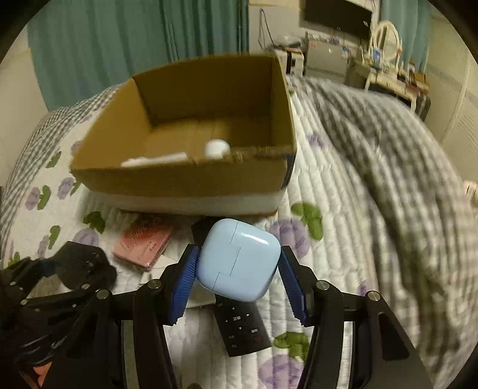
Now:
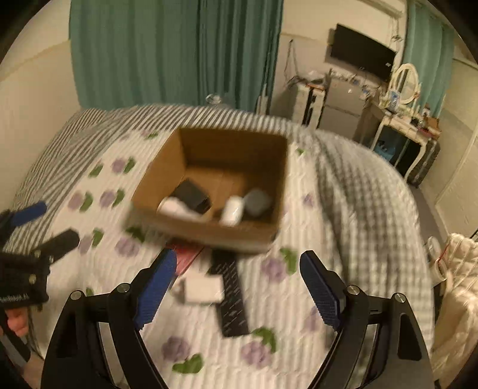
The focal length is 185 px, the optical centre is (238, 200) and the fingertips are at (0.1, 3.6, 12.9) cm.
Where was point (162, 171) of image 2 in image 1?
[115, 127]
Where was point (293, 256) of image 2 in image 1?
[315, 214]
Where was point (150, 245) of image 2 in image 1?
[111, 232]
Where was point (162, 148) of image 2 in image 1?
[113, 100]
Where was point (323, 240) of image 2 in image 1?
[349, 185]
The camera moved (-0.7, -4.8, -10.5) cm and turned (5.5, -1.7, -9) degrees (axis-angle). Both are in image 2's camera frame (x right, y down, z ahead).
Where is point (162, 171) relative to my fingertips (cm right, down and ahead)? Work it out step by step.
Same point in image 1: (115, 127)
Lens distortion: too large to triangulate
Estimated depth ≈ 32.1 cm
Right of the camera ≈ -14.3 cm
Down from the camera ≈ -5.6 cm
From the fingertips = (right, down, depth) - fingertips = (-14.3, -5.6, 32.1) - (0.1, 3.6, 12.9) = (-14.4, -9.2, 19.2) cm
Would closing now pinch that exact spot? no
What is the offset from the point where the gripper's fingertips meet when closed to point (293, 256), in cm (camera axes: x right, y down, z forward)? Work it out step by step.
Same point in image 1: (315, 214)
Lens distortion: small
With the camera's turn undone = (315, 214) rotated by (-5.5, 1.7, 9) degrees = (318, 245)
Parallax in x = 318 - 293 = 25 px
Pixels from centre = 318 - 238 = 80 px
Depth = (focal length × move right - pixels from centre × move ahead) / parallax = (185 × (-0.7) - 80 × (-10.5)) / 25 = (-129.5 - (-840)) / 25 = 710.5 / 25 = 28.4 cm
Right of the camera ≈ 9.0 cm
Down from the camera ≈ 9.2 cm
From the fingertips = (right, down, depth) - fingertips = (9.0, 9.2, 28.4) - (0.1, 3.6, 12.9) = (8.9, 5.6, 15.5) cm
Would closing now pinch that exact spot? no
